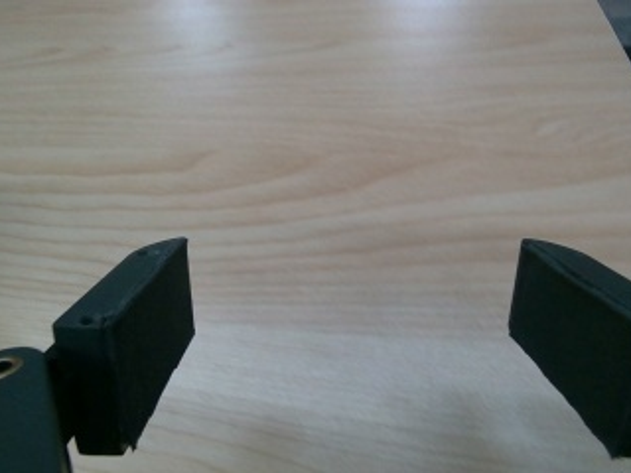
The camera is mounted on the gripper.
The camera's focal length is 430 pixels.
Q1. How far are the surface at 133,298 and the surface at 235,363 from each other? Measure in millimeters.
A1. Approx. 76 millimetres

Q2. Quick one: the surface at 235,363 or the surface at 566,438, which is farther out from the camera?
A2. The surface at 235,363

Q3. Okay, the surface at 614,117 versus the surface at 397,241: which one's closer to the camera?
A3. The surface at 397,241

